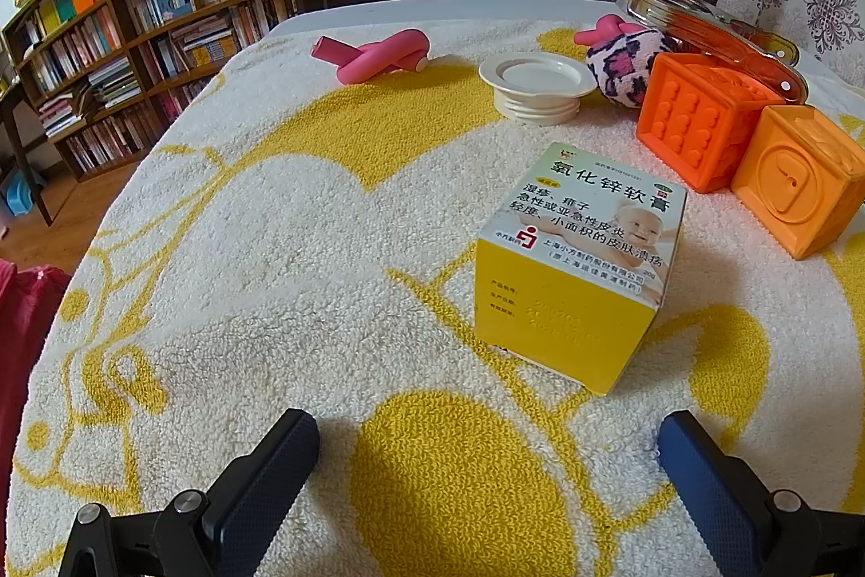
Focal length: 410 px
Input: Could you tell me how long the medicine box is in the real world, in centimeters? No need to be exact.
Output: 6
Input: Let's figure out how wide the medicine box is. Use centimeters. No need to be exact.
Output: 4
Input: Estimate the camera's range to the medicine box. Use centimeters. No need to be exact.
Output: 9
